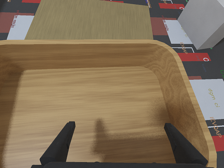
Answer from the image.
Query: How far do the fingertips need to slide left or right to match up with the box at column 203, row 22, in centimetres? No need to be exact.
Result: right by 16
